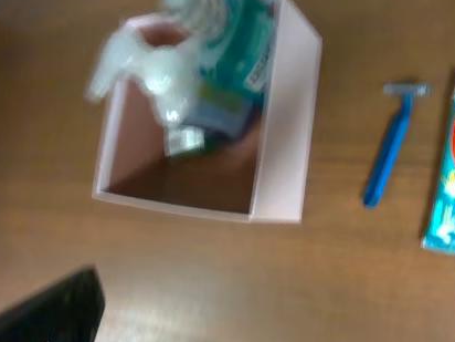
Which direction, left or right, would a camera pan that heads away from the toothpaste tube?
A) right
B) left
B
If I add a logo on one half, which half keeps it off the toothpaste tube, left or right?
A) left
B) right
A
